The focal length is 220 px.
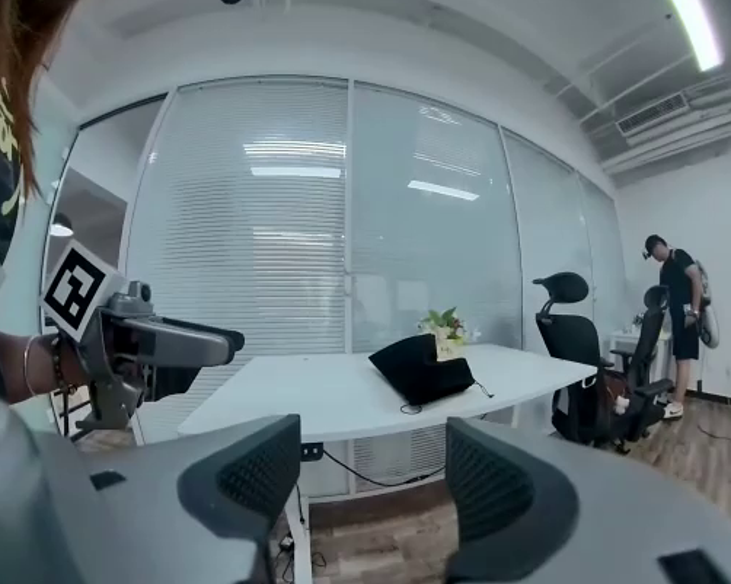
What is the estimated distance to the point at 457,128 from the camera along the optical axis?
1.242m

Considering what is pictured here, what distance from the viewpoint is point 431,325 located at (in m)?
0.837

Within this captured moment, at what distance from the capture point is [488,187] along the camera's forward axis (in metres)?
1.241

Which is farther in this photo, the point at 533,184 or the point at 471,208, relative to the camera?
the point at 533,184

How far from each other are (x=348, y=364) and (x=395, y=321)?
364 millimetres

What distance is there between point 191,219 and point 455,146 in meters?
1.529

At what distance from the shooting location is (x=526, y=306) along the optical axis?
1.206 meters

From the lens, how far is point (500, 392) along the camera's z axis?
455mm

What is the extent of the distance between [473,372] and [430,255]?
64.6cm

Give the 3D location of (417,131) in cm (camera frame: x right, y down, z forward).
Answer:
(30.2, -97.3, 116.5)

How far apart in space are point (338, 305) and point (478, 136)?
1.501 metres

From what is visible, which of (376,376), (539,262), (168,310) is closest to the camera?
(376,376)

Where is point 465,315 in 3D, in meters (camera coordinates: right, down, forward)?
(0.540, 0.121, 1.119)

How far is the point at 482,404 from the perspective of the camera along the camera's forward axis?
0.406 meters

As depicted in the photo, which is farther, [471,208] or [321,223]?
[471,208]

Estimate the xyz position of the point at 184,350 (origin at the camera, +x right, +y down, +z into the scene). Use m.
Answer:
(-0.145, 0.044, 0.144)

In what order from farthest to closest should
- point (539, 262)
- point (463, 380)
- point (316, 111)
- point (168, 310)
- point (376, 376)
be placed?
point (539, 262), point (316, 111), point (168, 310), point (376, 376), point (463, 380)

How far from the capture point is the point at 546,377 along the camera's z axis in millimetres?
510

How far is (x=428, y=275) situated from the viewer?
42.92 inches

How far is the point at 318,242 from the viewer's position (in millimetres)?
982

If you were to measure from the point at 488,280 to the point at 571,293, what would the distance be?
45.8cm

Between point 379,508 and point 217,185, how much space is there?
1794 millimetres

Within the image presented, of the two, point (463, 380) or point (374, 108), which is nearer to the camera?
point (463, 380)
